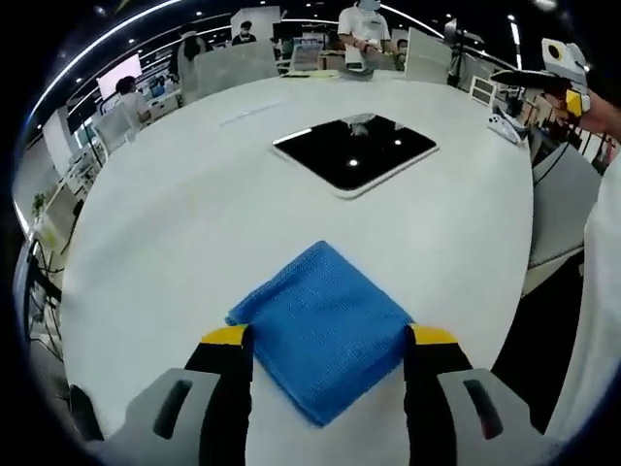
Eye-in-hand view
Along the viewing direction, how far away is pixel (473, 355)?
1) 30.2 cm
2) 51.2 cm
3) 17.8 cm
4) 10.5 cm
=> 4) 10.5 cm
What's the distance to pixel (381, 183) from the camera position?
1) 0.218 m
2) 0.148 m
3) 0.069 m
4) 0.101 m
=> 1) 0.218 m
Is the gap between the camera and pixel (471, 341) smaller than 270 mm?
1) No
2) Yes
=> 2) Yes
